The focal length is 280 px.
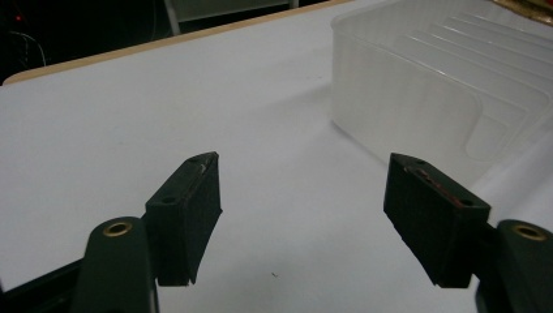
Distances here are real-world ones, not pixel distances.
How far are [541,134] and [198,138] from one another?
12.46 inches

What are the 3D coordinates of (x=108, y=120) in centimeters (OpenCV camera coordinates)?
(-16.9, -3.7, 28.4)

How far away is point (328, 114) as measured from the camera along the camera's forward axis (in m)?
0.286

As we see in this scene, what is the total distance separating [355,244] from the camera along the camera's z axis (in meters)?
0.189

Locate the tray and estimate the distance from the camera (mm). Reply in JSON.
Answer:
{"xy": [450, 84], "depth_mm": 156}

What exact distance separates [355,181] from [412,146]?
50 millimetres

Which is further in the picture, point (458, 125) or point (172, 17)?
point (172, 17)

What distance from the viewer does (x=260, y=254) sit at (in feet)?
0.606

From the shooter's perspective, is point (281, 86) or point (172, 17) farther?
point (172, 17)

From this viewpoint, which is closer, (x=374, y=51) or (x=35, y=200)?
(x=374, y=51)

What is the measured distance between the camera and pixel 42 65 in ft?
4.646

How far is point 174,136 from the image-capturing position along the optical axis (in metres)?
0.266

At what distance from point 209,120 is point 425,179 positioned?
0.760 feet

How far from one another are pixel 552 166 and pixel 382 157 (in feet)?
0.455

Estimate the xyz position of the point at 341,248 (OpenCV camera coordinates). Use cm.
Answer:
(4.3, 6.1, 18.7)

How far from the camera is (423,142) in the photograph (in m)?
0.191

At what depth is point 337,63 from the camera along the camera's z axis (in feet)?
0.739

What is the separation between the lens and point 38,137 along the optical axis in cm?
26.8
